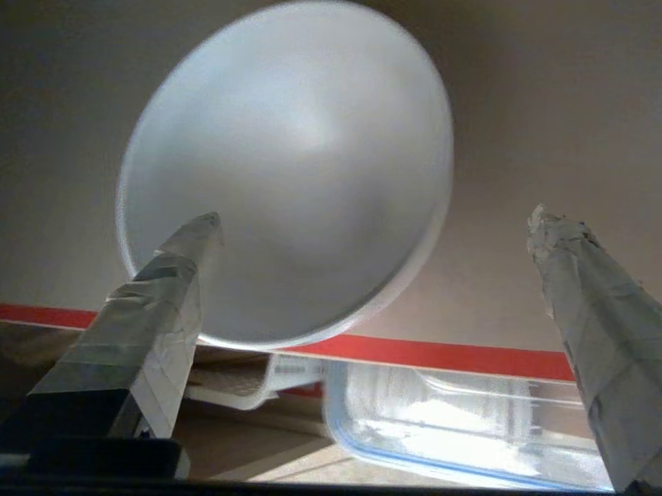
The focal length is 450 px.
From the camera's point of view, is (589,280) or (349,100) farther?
(349,100)

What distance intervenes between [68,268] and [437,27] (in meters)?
0.233

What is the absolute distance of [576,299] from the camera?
0.092 m

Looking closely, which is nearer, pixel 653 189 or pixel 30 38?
pixel 653 189

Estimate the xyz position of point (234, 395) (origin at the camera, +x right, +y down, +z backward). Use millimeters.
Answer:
(-94, 144, -435)

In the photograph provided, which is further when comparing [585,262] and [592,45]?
[592,45]

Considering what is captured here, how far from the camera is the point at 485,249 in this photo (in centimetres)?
16.6

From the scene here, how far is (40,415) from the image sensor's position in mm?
70

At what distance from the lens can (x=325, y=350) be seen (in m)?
0.183

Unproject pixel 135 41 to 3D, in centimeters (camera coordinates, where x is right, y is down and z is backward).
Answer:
(-11.9, -12.6, -27.1)

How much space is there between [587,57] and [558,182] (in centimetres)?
5.4

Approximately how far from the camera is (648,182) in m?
0.150

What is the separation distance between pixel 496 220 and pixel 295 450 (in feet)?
1.445

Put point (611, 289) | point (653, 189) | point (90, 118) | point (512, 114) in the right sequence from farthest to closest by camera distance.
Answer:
1. point (90, 118)
2. point (512, 114)
3. point (653, 189)
4. point (611, 289)

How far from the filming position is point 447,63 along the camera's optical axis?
19.4cm

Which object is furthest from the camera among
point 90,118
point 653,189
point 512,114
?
point 90,118

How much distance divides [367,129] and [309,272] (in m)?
0.060

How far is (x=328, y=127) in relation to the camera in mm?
176

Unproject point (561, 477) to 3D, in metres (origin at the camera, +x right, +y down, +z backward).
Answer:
(0.161, 0.160, -0.300)

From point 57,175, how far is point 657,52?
31.1 centimetres

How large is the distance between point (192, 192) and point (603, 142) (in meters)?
0.157

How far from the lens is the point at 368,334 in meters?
0.177

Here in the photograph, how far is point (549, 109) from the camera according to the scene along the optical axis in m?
0.171
